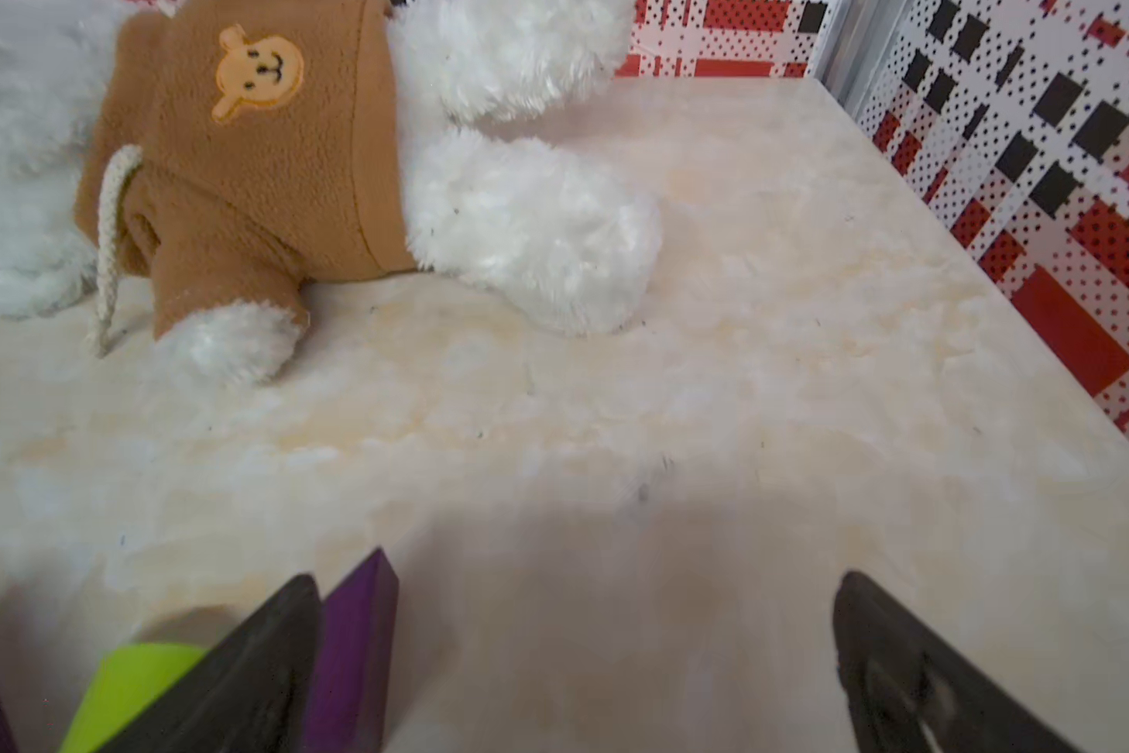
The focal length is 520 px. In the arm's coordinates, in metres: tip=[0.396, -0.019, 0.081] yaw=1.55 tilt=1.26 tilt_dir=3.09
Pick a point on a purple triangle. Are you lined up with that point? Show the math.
Purple triangle: pixel (351, 661)
Spot straight below the gripper: (550, 707)
Offset right in the image ≈ -0.049 m
Offset up in the image ≈ 0.003 m
Image right, in the arm's axes = (cos(yaw), sin(yaw)) = (cos(1.55), sin(1.55)) = (0.021, 1.000)
Image up, in the arm's axes = (-sin(yaw), cos(yaw)) = (-1.000, 0.021)
Move = offset right · image right + offset up · image up = -0.049 · (0.021, 1.000) + 0.003 · (-1.000, 0.021) = (-0.004, -0.049) m
New position = tip + move = (0.396, -0.019) + (-0.004, -0.049) = (0.392, -0.068) m
Length of the move = √((-0.004)² + (-0.049)²) = 0.049 m
Lined up (within 0.02 m)? 0.049 ≥ 0.02, so no
